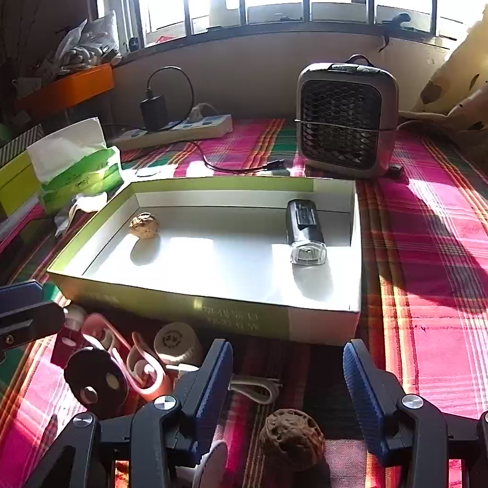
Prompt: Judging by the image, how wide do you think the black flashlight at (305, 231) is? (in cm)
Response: 2.5 cm.

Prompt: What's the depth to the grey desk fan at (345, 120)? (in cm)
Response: 27.3 cm.

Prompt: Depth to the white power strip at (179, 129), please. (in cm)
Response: 45.9 cm.

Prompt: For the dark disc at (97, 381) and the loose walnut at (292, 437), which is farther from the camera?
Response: The dark disc.

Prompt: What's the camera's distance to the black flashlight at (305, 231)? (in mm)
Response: 215 mm.

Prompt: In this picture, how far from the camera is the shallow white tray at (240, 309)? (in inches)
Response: 6.1 in.

